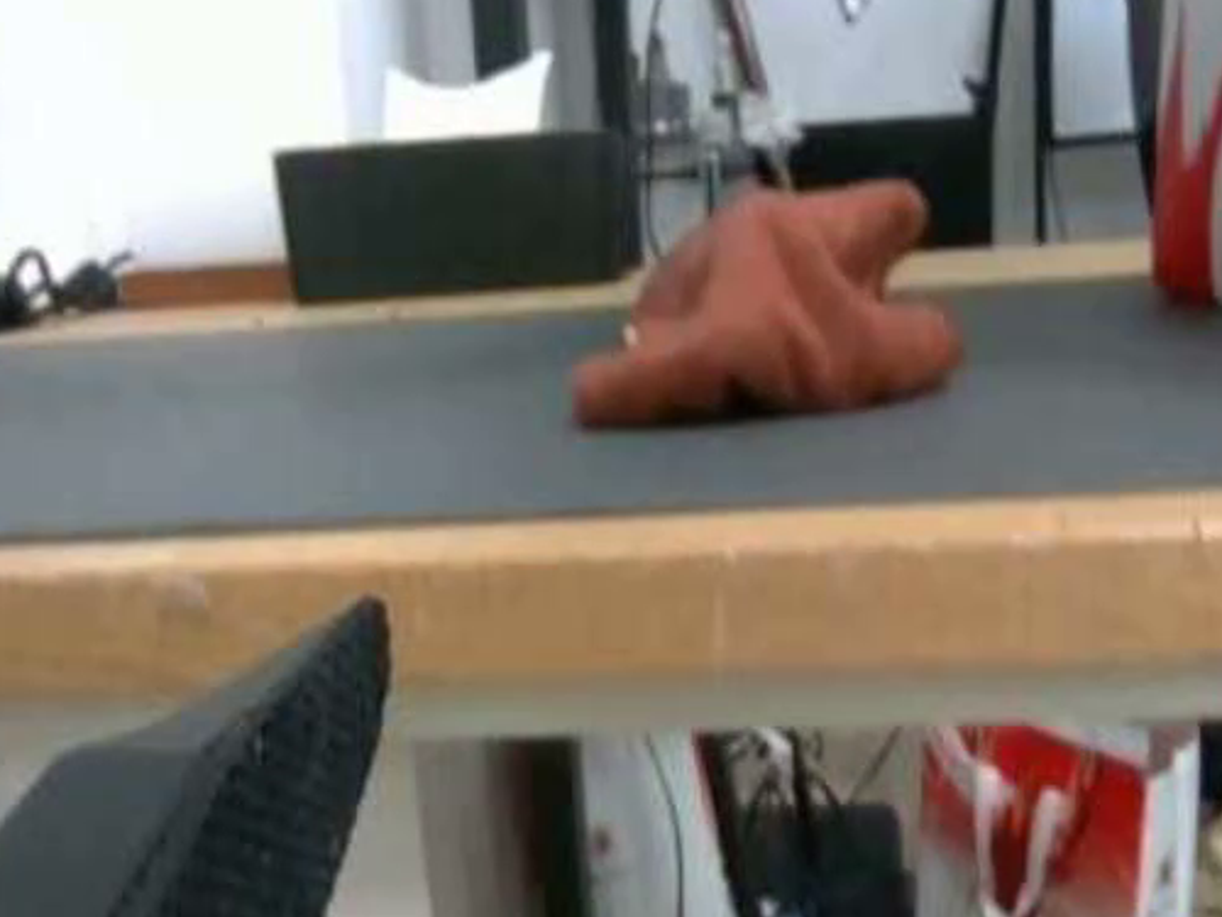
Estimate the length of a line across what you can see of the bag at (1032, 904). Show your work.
Real span ≈ 31.8 cm
Endpoints: (917, 899), (1191, 911)
Span in the image = sqrt((1191 - 917)^2 + (911 - 899)^2) = 274 px
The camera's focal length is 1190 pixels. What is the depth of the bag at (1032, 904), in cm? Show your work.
Distance from the camera = focal length * real span / span in the image = 1190 * 31.8 / 274 = 138.1 cm
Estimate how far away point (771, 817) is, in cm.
169.9
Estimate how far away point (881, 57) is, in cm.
278.0
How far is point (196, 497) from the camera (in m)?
0.306
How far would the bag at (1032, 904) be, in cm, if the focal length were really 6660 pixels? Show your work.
Distance from the camera = focal length * real span / span in the image = 6660 * 31.8 / 274 = 772.9 cm
